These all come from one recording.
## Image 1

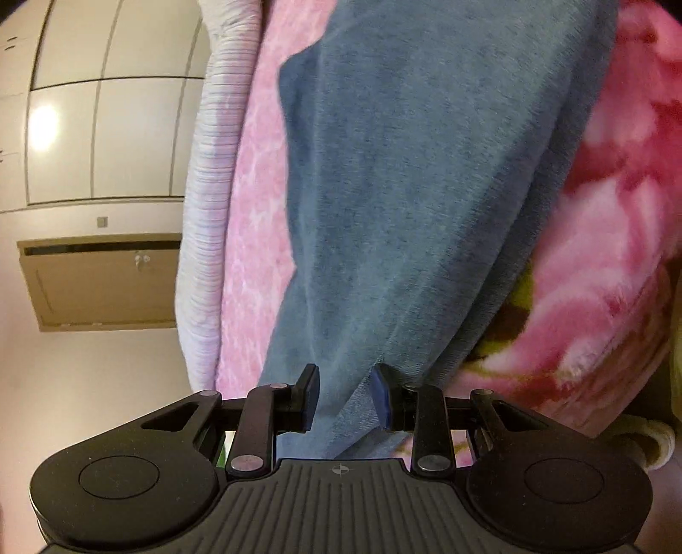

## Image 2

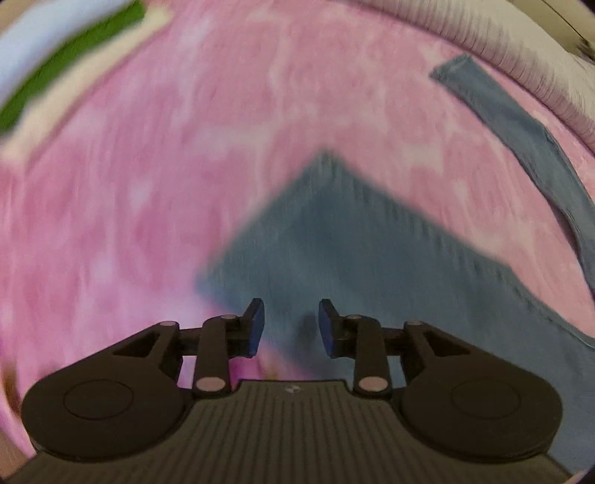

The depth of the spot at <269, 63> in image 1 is 44 centimeters.
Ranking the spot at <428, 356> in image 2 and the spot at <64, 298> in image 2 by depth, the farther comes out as the spot at <64, 298> in image 2.
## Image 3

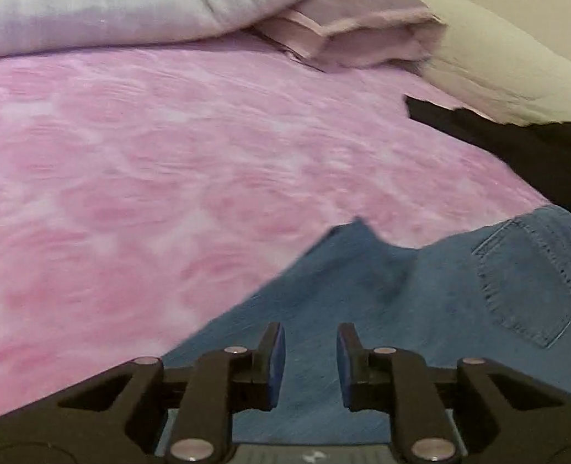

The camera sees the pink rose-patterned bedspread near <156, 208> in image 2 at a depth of 19 centimeters.
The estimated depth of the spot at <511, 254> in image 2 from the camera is 20 centimeters.
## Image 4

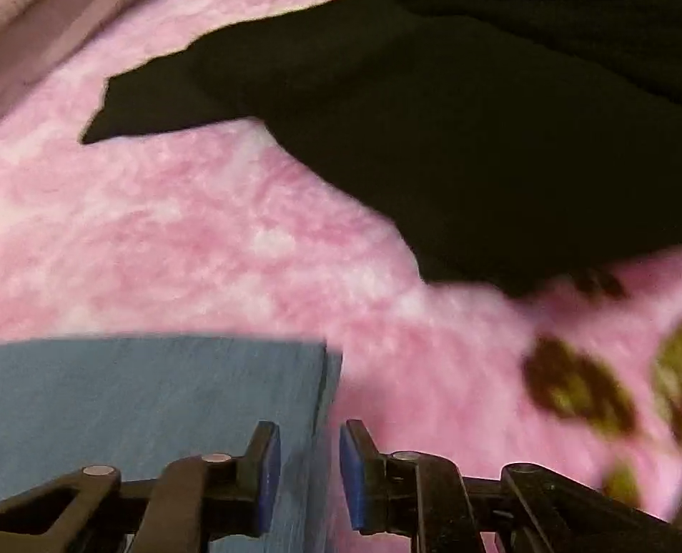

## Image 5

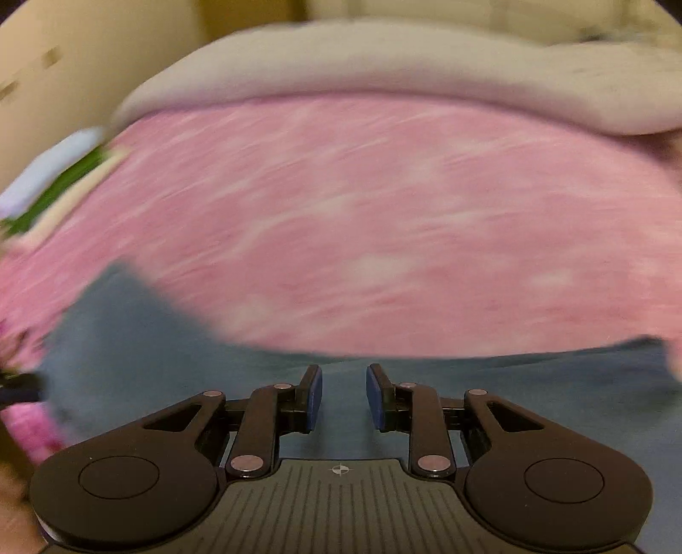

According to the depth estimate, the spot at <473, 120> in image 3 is 72 centimeters from the camera.
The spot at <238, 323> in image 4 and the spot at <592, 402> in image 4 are 19 centimeters apart.
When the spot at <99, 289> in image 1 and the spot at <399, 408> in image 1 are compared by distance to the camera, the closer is the spot at <399, 408> in image 1.
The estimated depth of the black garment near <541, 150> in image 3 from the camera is 66 centimeters.
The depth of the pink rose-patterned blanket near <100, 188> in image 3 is 34 centimeters.
